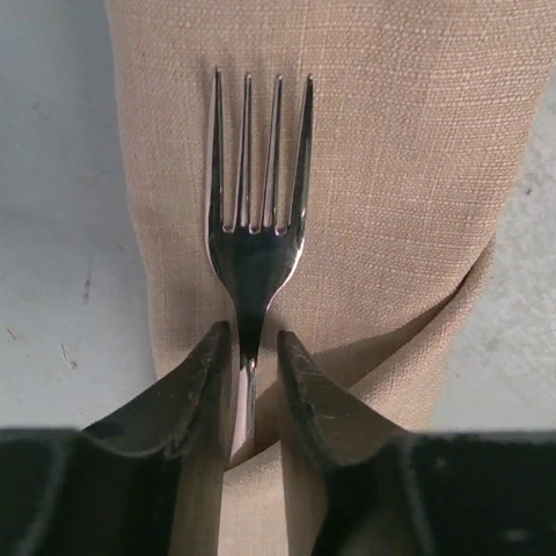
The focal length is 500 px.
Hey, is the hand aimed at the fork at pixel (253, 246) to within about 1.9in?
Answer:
yes
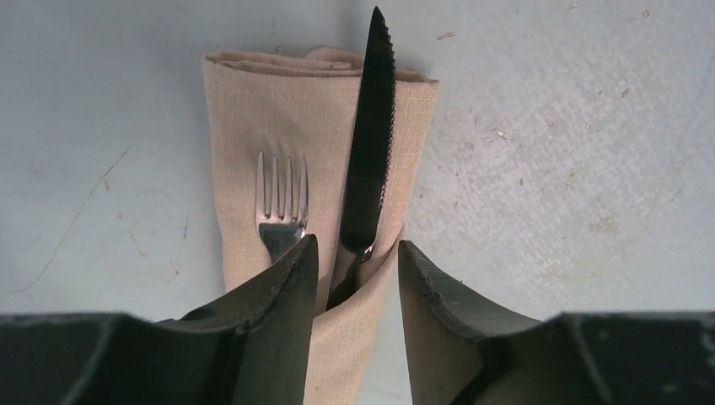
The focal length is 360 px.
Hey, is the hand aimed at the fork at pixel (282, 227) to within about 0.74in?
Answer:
no
